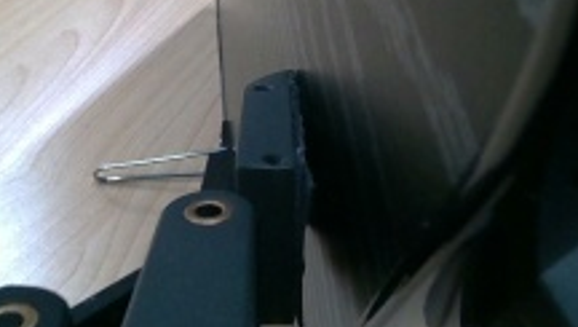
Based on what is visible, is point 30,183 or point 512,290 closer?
point 512,290

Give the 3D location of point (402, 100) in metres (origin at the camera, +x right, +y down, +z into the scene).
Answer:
(0.013, -0.007, 0.066)

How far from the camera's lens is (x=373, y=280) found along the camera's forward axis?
76mm

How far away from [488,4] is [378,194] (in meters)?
0.032

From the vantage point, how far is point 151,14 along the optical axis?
383mm

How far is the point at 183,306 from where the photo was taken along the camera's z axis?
6.1 cm

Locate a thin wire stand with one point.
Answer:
(151, 167)

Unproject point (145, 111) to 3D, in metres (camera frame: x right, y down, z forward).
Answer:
(-0.085, -0.031, 0.343)

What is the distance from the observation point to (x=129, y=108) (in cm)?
33.9

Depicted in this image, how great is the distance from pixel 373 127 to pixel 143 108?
28.6 centimetres

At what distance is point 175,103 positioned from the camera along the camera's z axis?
355mm

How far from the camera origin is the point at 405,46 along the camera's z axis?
6.4 cm

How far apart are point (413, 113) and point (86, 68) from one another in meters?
0.311

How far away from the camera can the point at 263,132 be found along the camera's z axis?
0.299ft

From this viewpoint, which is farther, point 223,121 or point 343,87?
point 223,121

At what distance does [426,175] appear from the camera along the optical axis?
6.1 cm

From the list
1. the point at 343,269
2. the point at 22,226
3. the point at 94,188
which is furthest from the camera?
the point at 94,188
